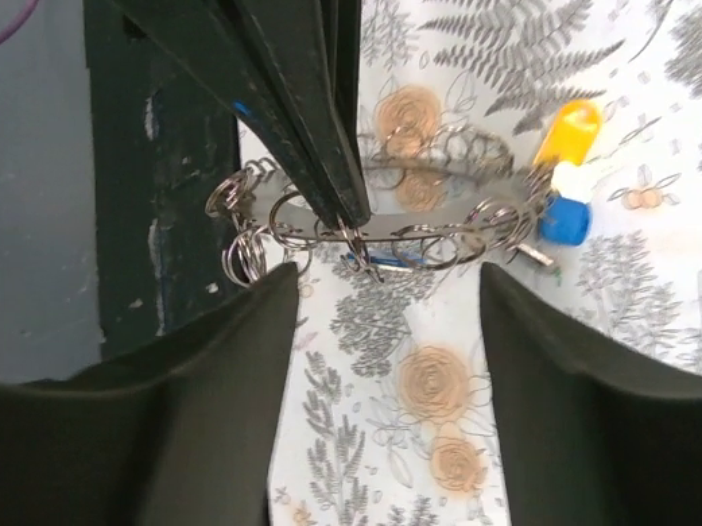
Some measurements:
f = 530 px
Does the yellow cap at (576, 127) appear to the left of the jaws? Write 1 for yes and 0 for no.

0

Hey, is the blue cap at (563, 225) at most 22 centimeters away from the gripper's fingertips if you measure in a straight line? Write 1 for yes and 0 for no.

1

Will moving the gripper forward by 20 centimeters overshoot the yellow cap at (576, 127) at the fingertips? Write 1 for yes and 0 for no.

1

